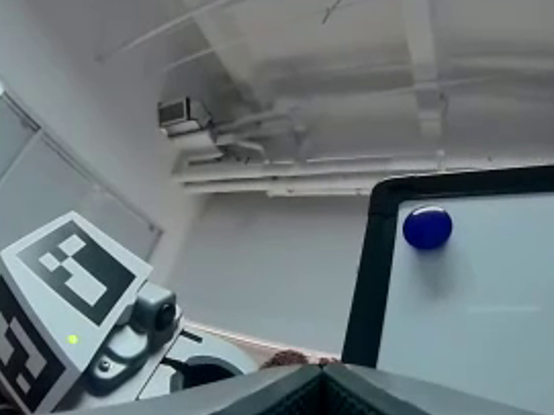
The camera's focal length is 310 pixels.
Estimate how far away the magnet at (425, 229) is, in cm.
18.8
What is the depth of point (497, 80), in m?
1.900
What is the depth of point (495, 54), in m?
1.760
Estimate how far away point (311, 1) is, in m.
1.810
